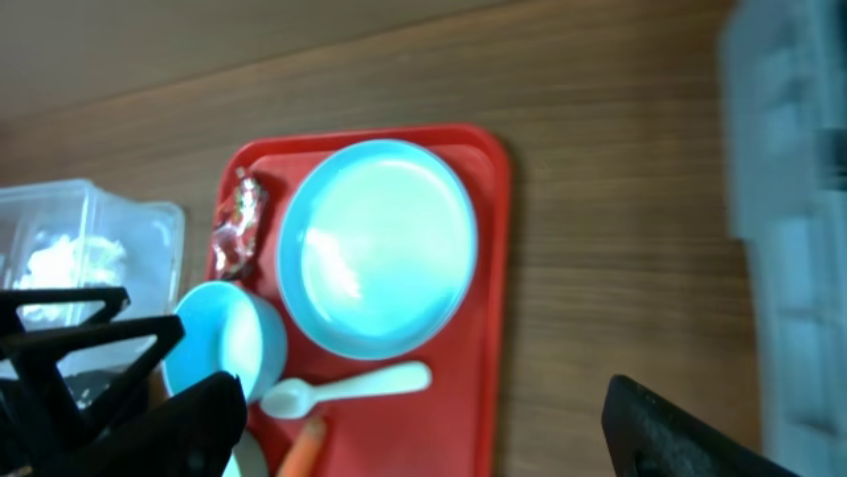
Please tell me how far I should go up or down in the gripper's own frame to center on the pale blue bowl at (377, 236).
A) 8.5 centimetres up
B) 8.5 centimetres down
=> B)
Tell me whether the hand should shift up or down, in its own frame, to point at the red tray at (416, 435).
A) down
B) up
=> A)
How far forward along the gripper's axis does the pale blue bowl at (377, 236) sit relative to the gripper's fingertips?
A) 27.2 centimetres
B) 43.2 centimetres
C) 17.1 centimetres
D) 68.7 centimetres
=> A)
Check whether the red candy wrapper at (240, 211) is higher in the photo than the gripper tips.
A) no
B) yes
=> B)
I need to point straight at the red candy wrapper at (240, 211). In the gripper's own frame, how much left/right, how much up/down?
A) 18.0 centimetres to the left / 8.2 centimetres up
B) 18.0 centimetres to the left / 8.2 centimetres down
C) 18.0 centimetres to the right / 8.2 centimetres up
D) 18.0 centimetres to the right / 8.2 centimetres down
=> B)
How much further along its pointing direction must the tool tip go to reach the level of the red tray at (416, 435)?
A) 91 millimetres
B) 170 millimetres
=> B)
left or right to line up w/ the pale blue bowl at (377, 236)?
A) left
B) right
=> A)
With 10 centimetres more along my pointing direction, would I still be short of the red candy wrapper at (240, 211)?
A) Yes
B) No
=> A)
